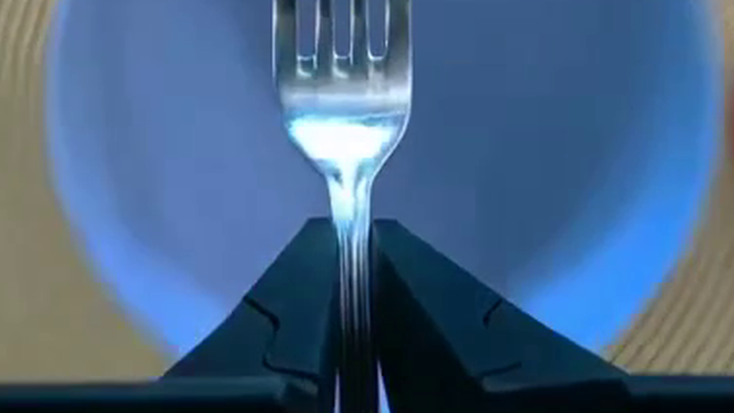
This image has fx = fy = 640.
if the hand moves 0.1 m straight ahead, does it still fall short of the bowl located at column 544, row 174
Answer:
No
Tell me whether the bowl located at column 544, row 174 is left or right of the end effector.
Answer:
Right
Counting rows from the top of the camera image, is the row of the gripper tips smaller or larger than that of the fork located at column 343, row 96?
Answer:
Larger
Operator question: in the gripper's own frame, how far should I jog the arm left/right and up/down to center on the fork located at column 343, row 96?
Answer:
0.3 cm to the left and 2.3 cm up
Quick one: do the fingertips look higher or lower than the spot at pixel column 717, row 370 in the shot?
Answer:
Higher
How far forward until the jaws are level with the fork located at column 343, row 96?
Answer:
Around 1.0 cm
